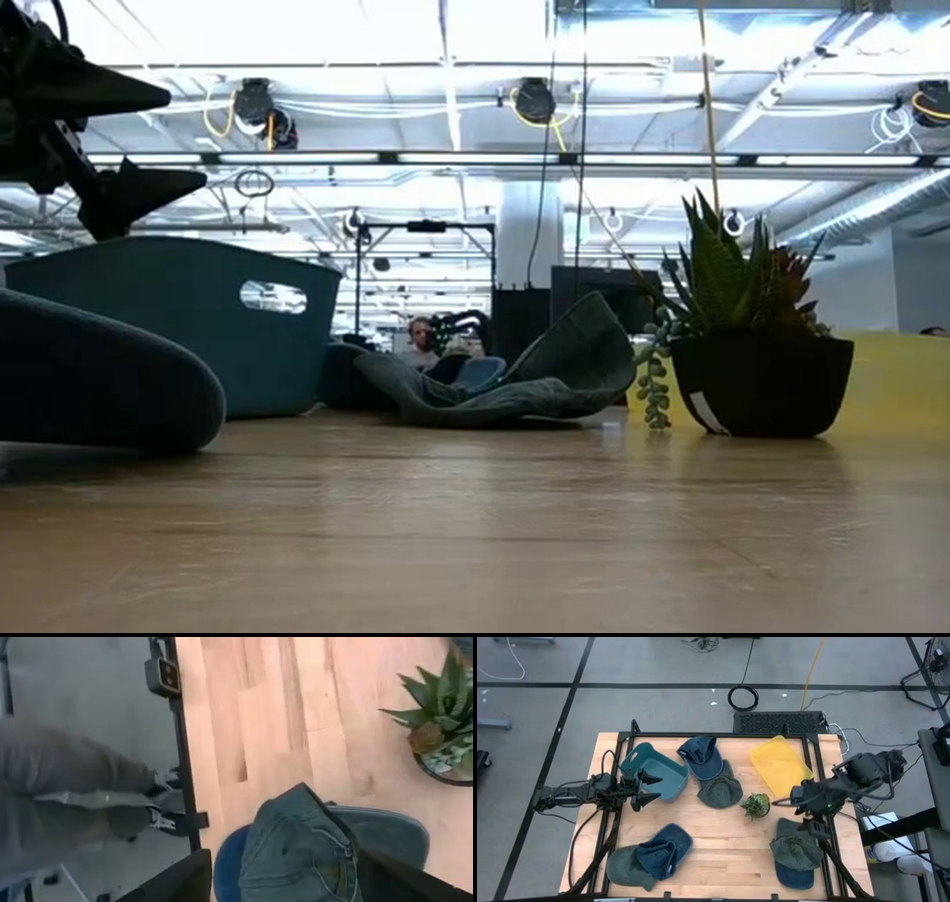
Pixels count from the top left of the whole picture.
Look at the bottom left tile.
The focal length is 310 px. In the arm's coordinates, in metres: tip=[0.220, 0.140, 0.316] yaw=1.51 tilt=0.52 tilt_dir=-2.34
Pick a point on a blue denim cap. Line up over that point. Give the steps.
Blue denim cap: at (382, 840)
Where the gripper would land: (352, 819)
Error right in the picture ≈ 0.030 m
Error up in the picture ≈ -0.025 m
Picture right, in the arm's axes = (cos(yaw), sin(yaw)) = (cos(1.51), sin(1.51)) = (0.061, 0.998)
Picture up, in the arm's axes = (-sin(yaw), cos(yaw)) = (-0.998, 0.061)
Move = error right × picture right + error up × picture up = 0.030 × (0.061, 0.998) + (-0.025) × (-0.998, 0.061) = (0.027, 0.028) m
Goal = tip + move = (0.220, 0.140) + (0.027, 0.028) = (0.247, 0.168) m
Distance to move = √(0.027² + 0.028²) = 0.039 m
Lined up to begin with (within 0.02 m)? 0.039 ≥ 0.02, so no
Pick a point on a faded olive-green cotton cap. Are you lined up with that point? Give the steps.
Faded olive-green cotton cap: at (302, 868)
Where the gripper would land: (352, 819)
Error right in the picture ≈ -0.061 m
Error up in the picture ≈ -0.064 m
Picture right, in the arm's axes = (cos(yaw), sin(yaw)) = (cos(1.51), sin(1.51)) = (0.061, 0.998)
Picture up, in the arm's axes = (-sin(yaw), cos(yaw)) = (-0.998, 0.061)
Move = error right × picture right + error up × picture up = -0.061 × (0.061, 0.998) + (-0.064) × (-0.998, 0.061) = (0.060, -0.065) m
Goal = tip + move = (0.220, 0.140) + (0.060, -0.065) = (0.280, 0.075) m
Distance to move = √(0.060² + (-0.065)²) = 0.088 m
Lined up (within 0.02 m)? 0.088 ≥ 0.02, so no
